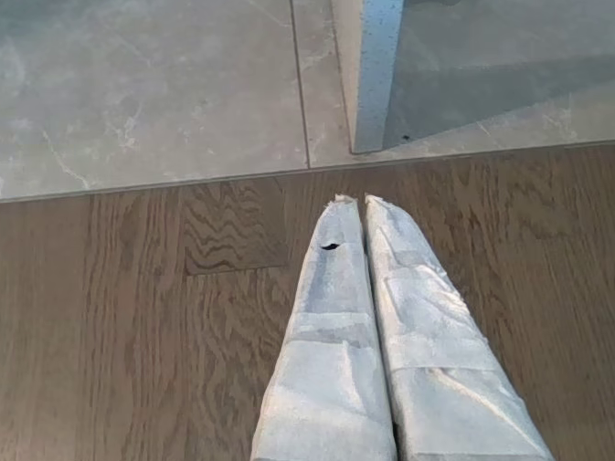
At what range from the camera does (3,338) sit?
2.371 ft

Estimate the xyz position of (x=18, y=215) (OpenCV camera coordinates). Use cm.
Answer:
(-38.6, -1.9, 79.3)

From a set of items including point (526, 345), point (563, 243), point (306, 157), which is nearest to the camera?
point (526, 345)

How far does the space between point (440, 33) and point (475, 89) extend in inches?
4.45

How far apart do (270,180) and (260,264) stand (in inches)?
4.84

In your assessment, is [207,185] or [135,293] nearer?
[135,293]

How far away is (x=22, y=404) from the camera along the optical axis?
2.258 ft

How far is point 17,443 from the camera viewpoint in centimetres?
67.1

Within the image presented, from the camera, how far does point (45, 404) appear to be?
687mm

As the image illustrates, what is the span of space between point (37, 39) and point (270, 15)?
0.362 metres

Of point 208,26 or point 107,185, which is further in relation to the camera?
point 208,26

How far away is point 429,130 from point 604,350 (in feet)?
1.188

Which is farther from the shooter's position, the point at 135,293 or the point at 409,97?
the point at 409,97

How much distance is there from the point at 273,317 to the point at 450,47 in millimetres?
488

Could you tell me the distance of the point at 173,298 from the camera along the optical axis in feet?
2.427

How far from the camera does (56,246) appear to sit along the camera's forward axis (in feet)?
2.538

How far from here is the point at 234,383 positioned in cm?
69.3

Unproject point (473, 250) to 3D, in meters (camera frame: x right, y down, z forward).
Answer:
(0.211, 0.026, 0.757)

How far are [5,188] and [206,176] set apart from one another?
275 millimetres

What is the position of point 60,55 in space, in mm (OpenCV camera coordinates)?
(-376, -266, 910)

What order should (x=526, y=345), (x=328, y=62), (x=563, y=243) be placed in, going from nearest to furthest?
(x=526, y=345), (x=563, y=243), (x=328, y=62)

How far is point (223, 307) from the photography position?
734 mm

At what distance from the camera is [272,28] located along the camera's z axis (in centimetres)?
92.3
